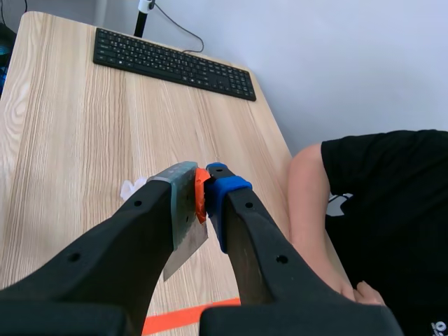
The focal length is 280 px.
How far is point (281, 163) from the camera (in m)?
0.66
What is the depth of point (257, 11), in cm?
74.8
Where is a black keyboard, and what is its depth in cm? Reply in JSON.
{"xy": [120, 52], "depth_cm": 61.5}
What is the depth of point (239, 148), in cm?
62.3
